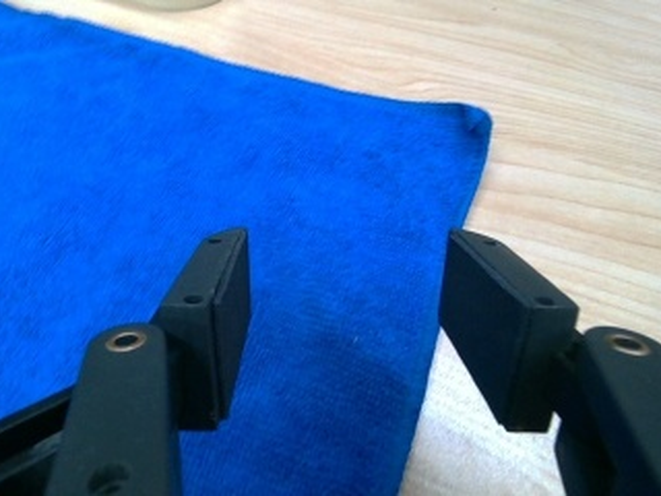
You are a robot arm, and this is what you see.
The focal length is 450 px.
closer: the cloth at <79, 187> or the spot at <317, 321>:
spot at <317, 321>
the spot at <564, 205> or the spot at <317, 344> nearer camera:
spot at <317, 344>
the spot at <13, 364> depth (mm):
124
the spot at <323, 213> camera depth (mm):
159
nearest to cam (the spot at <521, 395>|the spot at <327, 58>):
spot at <521, 395>
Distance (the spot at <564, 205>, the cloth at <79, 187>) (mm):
183
